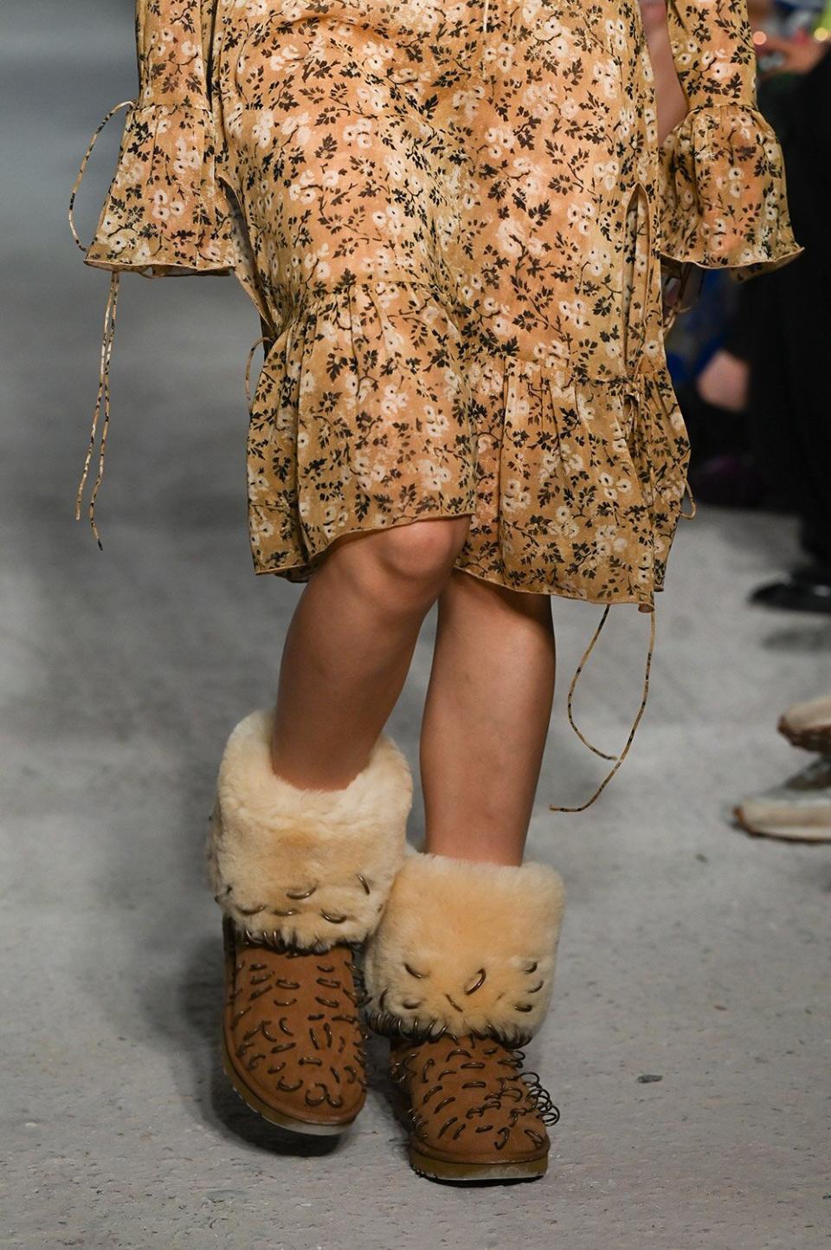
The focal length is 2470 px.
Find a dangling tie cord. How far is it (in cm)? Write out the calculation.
Position in the image: (106, 340)
Endpoints: (99, 547), (118, 104)
Size in pixels = √((118 − 99)² + (547 − 104)²) = 443 px
True size ≈ 36.2 cm
Depth = focal length × true size / size in pixels = 2470 × 36.2 / 443 = 201.8 cm
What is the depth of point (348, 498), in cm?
188.6
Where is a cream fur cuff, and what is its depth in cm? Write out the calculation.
Position in the image: (304, 843)
Endpoints: (216, 785), (386, 895)
Size in pixels = √((386 − 216)² + (895 − 785)²) = 202 px
True size ≈ 16.6 cm
Depth = focal length × true size / size in pixels = 2470 × 16.6 / 202 = 203.0 cm
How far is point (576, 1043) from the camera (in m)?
2.28
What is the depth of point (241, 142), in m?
1.94
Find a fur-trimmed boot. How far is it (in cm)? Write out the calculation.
Position in the image: (300, 922)
Endpoints: (270, 715), (296, 1131)
Size in pixels = √((296 − 270)² + (1131 − 715)²) = 417 px
True size ≈ 34.2 cm
Depth = focal length × true size / size in pixels = 2470 × 34.2 / 417 = 202.6 cm
